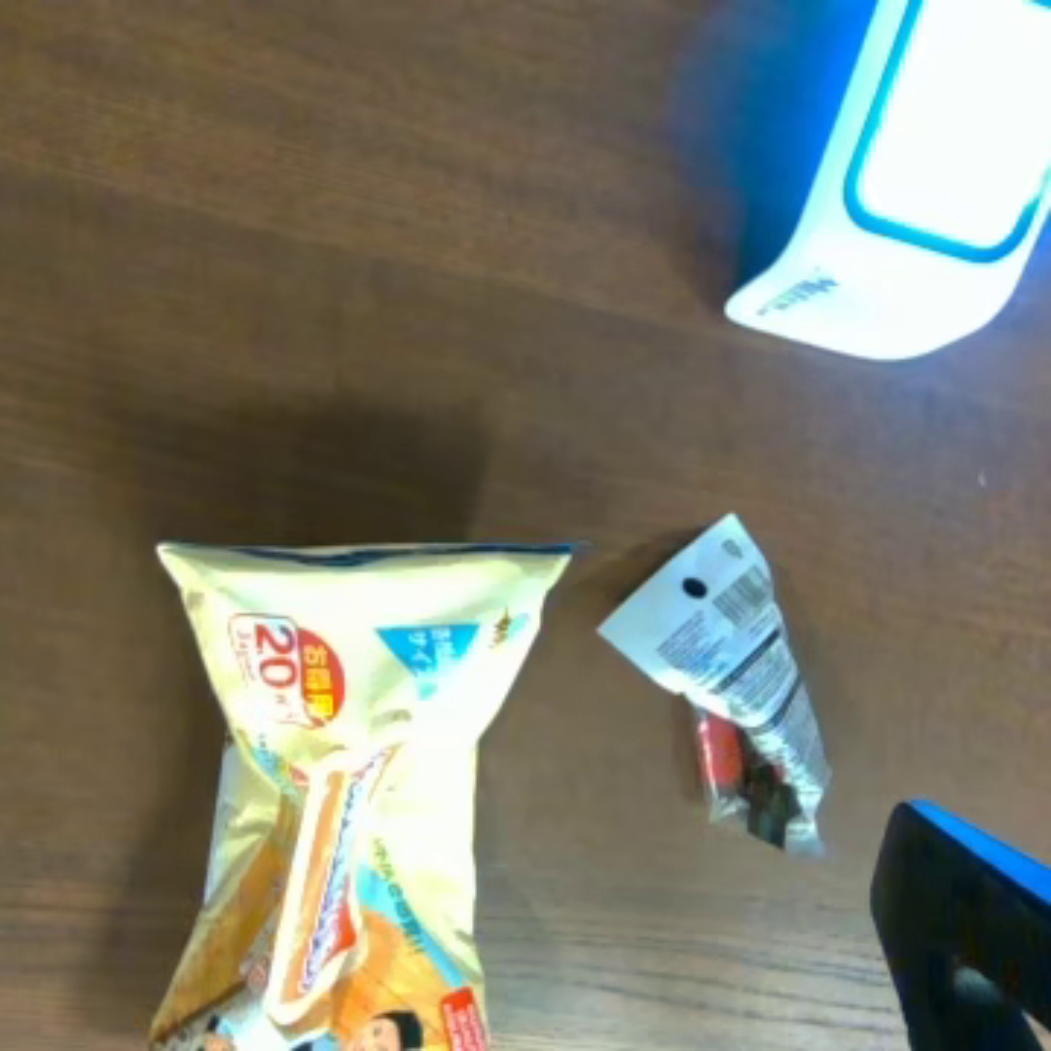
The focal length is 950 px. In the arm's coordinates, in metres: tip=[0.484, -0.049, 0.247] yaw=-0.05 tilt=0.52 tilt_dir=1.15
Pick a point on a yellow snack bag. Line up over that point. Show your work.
Yellow snack bag: at (366, 640)
Spot straight below the gripper: (282, 658)
Gap right in the picture ≈ 0.026 m
Gap up in the picture ≈ 0.004 m
Picture right, in the arm's axes = (cos(yaw), sin(yaw)) = (cos(-0.05), sin(-0.05)) = (0.999, -0.050)
Picture up, in the arm's axes = (-sin(yaw), cos(yaw)) = (0.050, 0.999)
Move = gap right × picture right + gap up × picture up = 0.026 × (0.999, -0.050) + 0.004 × (0.050, 0.999) = (0.026, 0.003) m
Target = tip + move = (0.484, -0.049) + (0.026, 0.003) = (0.510, -0.046) m
Distance to move = √(0.026² + 0.003²) = 0.026 m
Lined up to begin with (within 0.02 m)? 0.026 ≥ 0.02, so no
